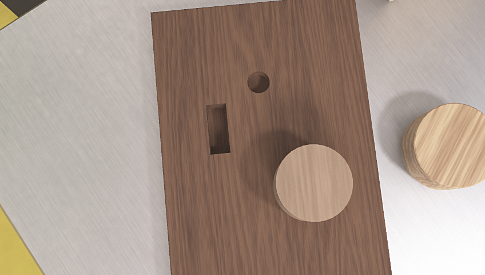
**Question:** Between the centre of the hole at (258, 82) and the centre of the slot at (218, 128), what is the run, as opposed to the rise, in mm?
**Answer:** 37 mm

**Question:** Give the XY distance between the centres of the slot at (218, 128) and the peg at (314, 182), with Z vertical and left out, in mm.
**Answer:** 63 mm

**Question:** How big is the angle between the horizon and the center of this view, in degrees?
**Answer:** 82 deg

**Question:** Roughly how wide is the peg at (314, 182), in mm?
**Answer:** 42 mm

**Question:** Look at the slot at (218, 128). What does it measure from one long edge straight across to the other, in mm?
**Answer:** 12 mm

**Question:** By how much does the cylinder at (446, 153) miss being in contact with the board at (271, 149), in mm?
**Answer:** 19 mm

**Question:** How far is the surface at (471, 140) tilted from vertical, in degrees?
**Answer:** 90 deg

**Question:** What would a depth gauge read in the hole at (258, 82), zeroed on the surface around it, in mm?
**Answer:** 8 mm

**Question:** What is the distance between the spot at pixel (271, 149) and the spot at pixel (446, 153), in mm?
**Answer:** 99 mm

